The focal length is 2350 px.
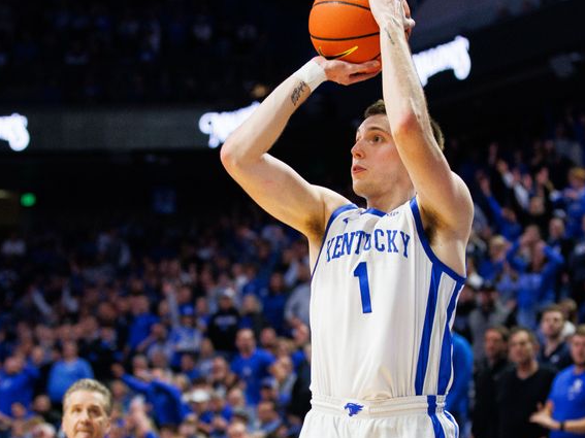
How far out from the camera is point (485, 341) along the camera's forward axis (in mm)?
19680

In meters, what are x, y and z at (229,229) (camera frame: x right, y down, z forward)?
(-1.14, 0.19, 42.58)

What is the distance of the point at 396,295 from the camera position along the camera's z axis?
24.4 ft

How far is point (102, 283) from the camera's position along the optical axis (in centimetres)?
4073

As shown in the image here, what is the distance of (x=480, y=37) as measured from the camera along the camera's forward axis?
33472mm

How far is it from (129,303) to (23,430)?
339 inches

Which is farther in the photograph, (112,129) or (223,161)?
(112,129)

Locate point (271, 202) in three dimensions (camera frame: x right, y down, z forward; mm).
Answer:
(-70, -56, 7943)

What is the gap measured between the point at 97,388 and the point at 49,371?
19458 millimetres

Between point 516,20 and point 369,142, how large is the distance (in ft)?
80.0

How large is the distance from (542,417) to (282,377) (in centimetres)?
814

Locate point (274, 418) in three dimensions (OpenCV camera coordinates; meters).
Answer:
(-0.17, 1.92, 22.53)

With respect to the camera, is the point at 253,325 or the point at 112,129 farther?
the point at 112,129

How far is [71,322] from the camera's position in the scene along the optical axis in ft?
124

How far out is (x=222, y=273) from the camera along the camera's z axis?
35.1m

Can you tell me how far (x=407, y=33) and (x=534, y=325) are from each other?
48.3 feet

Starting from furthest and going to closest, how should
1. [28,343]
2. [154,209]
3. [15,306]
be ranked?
[154,209]
[15,306]
[28,343]

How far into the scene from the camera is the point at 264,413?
2239 cm

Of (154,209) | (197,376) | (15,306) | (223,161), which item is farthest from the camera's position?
(154,209)

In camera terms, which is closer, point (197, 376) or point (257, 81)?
point (197, 376)

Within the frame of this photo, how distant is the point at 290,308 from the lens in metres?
29.4

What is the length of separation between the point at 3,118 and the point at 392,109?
115 ft

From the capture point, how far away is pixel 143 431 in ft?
74.3
